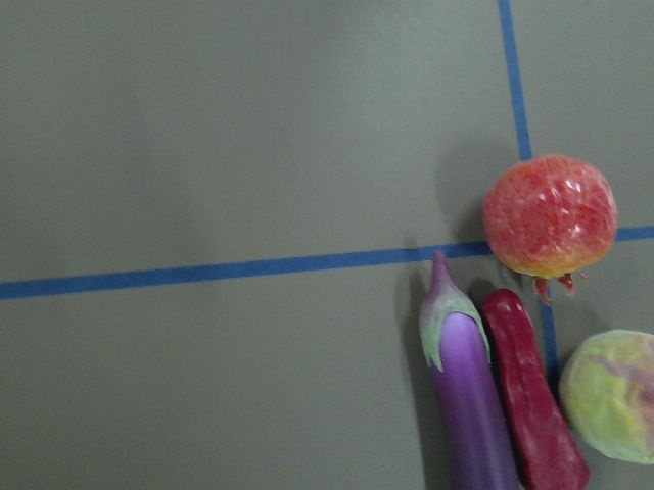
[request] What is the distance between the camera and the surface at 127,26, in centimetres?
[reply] 30.8
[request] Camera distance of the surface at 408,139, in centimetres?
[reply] 33.8
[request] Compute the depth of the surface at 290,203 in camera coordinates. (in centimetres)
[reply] 31.8
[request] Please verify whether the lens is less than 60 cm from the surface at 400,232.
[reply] yep
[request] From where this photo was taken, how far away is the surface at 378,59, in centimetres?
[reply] 34.0
